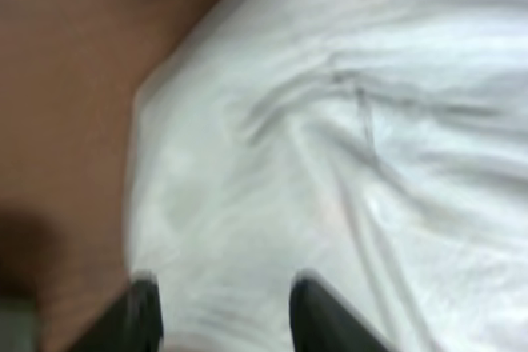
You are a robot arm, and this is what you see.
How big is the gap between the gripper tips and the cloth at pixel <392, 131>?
Around 7.0 inches, I'd say.
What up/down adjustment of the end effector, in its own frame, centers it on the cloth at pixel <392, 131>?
Go 1.1 inches down.
